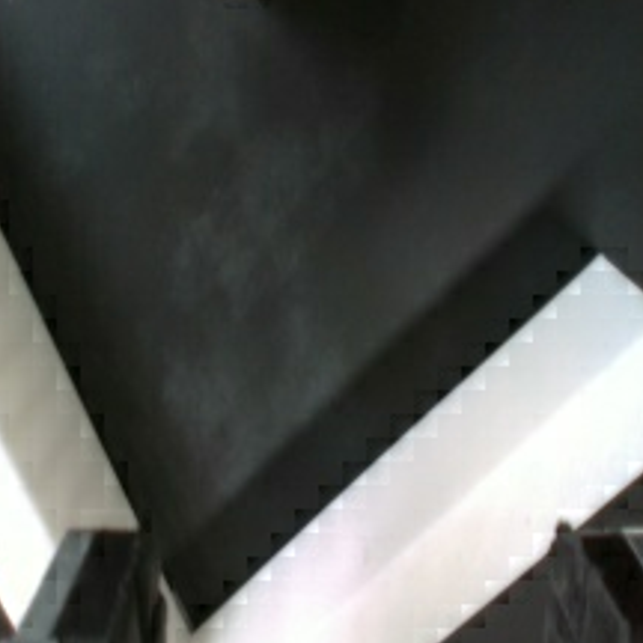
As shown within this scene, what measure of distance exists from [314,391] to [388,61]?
0.193ft

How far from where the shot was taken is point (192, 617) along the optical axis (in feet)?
0.526

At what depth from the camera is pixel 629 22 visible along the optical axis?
126 mm

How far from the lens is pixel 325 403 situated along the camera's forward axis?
0.481 feet

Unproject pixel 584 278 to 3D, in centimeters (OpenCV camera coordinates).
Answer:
(7.6, -0.7, 13.6)

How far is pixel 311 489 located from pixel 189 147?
7.0cm

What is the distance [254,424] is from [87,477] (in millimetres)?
49

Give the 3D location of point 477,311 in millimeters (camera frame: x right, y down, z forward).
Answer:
(47, -2, 141)

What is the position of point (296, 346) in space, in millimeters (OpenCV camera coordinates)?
(-8, 4, 143)

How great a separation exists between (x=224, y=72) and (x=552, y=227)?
0.097 meters

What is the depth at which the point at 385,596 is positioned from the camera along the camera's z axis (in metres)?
0.129

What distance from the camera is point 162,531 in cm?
15.4

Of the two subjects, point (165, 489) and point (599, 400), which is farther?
point (165, 489)

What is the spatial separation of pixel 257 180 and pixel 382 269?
39mm

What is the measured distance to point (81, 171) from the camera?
0.435 ft

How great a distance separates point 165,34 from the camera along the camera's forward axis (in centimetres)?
12.6

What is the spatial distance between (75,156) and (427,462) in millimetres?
111

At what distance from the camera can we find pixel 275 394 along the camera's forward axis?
0.478 ft

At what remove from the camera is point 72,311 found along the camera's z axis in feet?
0.461

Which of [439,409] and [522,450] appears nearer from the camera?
[522,450]

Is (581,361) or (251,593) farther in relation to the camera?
(251,593)
